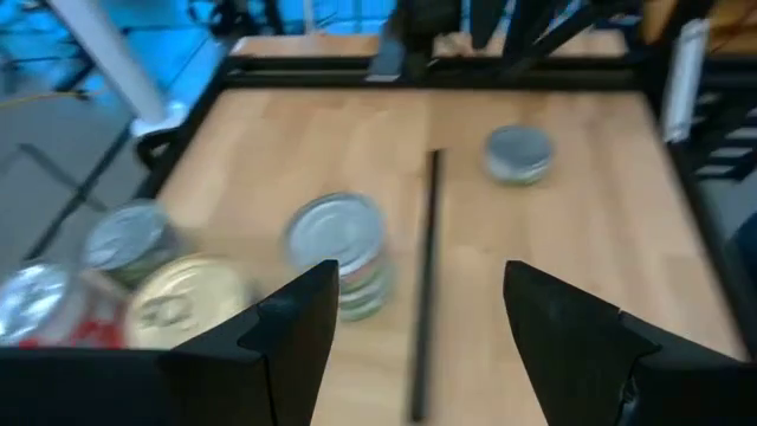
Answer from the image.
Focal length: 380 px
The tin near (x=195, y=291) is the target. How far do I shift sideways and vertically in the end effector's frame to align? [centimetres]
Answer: The sideways and vertical offset from the gripper's axis to the tin near (x=195, y=291) is 14.2 cm left and 8.6 cm down.
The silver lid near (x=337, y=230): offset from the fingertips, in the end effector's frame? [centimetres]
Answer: Move 4.9 cm left, 6.8 cm down and 21.0 cm forward.
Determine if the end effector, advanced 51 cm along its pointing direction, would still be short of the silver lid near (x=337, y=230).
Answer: No
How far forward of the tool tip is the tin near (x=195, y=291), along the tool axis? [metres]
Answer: That'd be 0.137 m.
